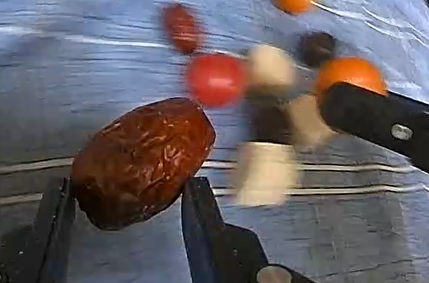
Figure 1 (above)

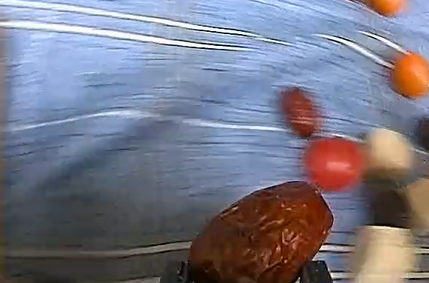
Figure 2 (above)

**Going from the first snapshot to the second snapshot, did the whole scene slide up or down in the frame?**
down

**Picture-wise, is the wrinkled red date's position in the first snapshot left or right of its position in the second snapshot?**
left

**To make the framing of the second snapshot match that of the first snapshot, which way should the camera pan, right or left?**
right

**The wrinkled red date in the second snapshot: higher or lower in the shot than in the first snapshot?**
lower

